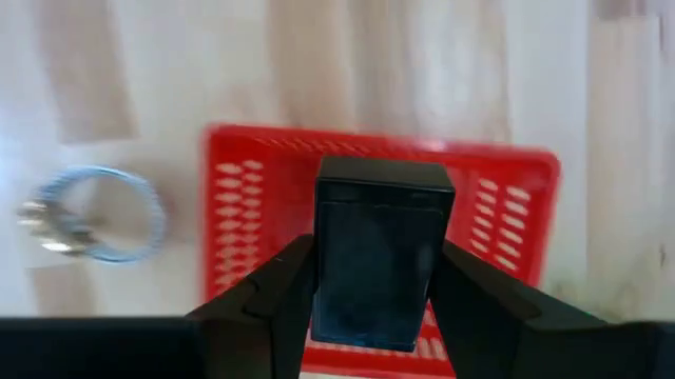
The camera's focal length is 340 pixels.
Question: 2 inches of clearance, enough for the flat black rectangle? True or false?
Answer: True.

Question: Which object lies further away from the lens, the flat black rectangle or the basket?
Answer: The basket.

